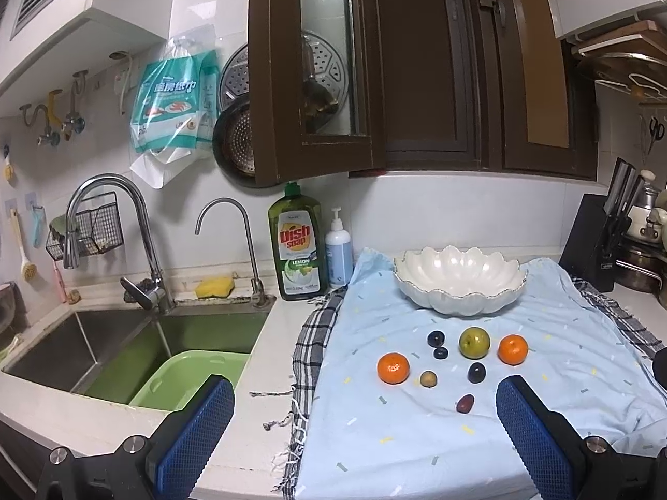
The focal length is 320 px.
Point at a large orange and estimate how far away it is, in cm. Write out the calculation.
Position in the image: (393, 368)
Opposite edges: (377, 368), (409, 368)
Apparent size = 409 - 377 = 32 px
Physical size: about 4.3 cm
Distance = focal length * physical size / apparent size = 320 * 4.3 / 32 = 43.0 cm
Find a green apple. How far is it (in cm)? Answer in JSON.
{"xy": [473, 342], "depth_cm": 44.7}
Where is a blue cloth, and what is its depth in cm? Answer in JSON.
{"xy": [395, 468], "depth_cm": 29.0}
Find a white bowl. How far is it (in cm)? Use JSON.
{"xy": [450, 281], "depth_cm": 71.9}
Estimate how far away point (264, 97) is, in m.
0.41
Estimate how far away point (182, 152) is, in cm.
57.9
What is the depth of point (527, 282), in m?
0.69
